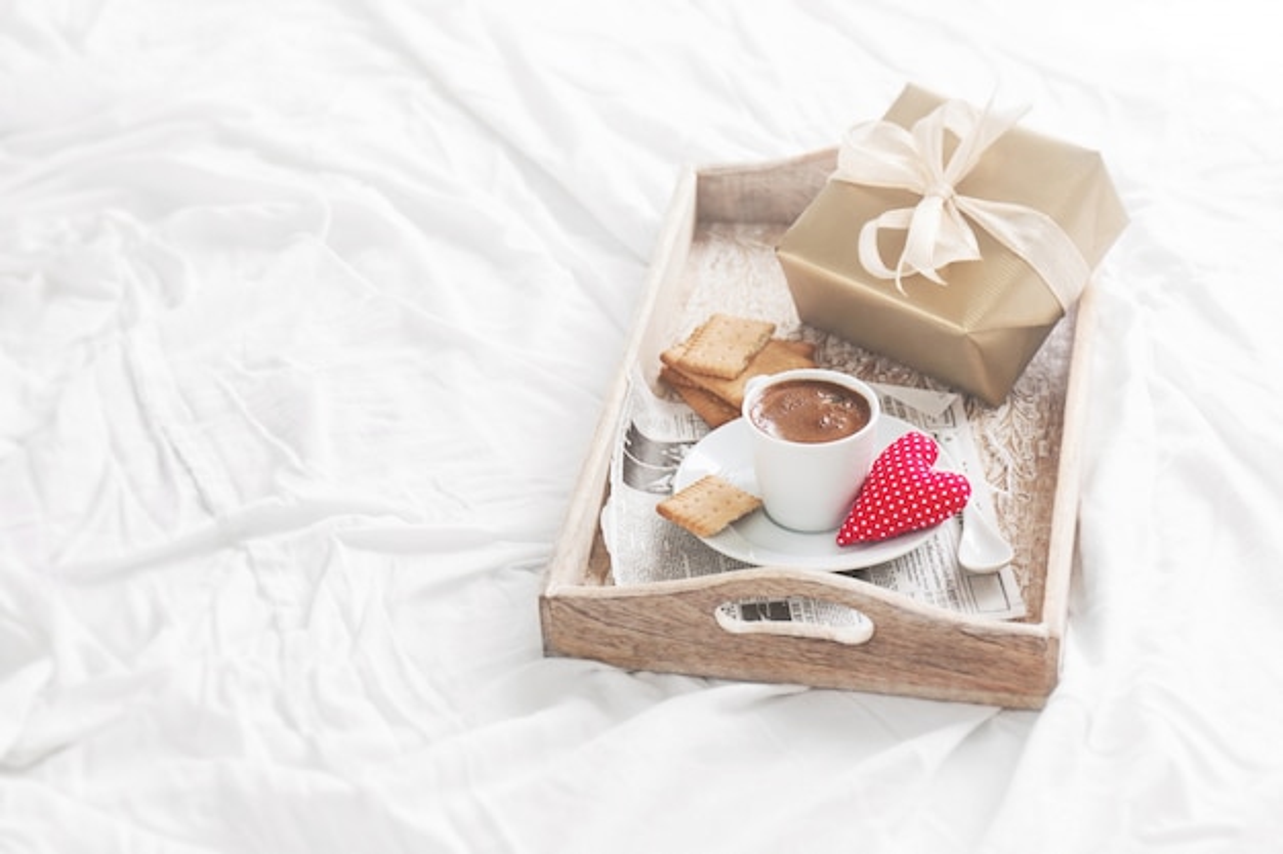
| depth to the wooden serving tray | 1.06 m |
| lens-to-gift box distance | 1.25 m |
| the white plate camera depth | 1.16 m |
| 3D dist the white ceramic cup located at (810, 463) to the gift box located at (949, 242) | 0.18 m |
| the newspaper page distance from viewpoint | 1.16 m |
